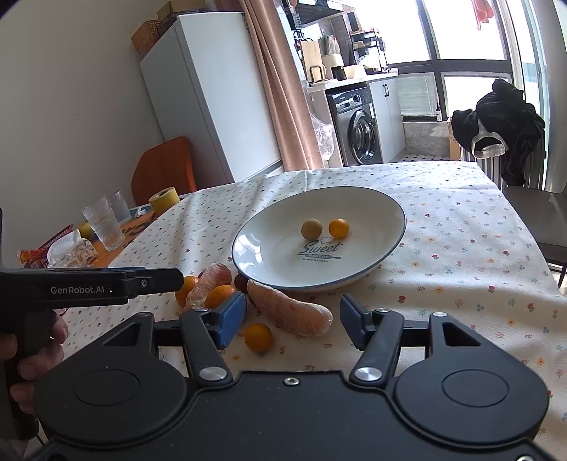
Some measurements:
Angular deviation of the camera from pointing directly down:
61 degrees
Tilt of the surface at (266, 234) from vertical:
48 degrees
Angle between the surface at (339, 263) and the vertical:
88 degrees
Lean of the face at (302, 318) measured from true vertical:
17 degrees
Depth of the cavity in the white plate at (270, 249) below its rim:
33 millimetres
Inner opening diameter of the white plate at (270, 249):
192 millimetres
